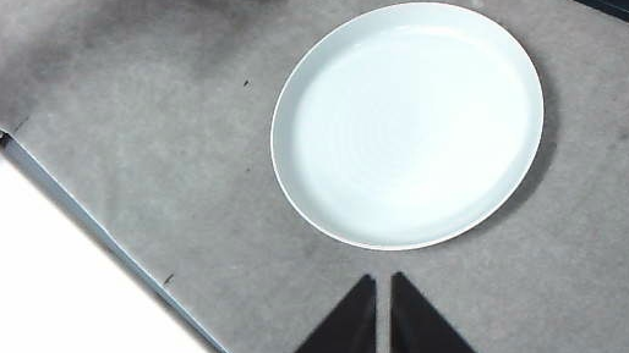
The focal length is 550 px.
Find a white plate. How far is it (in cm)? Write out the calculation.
Location: (408, 130)
Endpoints: (282, 188), (532, 64)
Size in pixels = √((532 − 282)² + (188 − 64)²) = 279 px
True size ≈ 18.5 cm
Distance = focal length × true size ÷ size in pixels = 550 × 18.5 ÷ 279 = 36.5 cm
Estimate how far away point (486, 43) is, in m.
0.385
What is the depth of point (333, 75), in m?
0.413
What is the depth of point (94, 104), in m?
0.470
